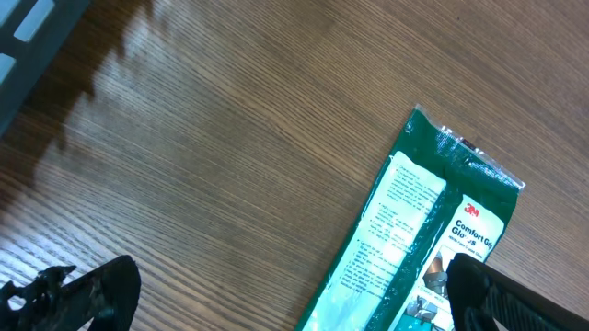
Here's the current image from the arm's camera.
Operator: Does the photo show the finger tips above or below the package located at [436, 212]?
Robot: below
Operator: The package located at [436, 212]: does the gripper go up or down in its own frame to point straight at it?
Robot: down
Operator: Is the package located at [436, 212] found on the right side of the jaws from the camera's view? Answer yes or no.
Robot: yes
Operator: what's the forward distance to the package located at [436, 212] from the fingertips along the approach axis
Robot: around 136 millimetres
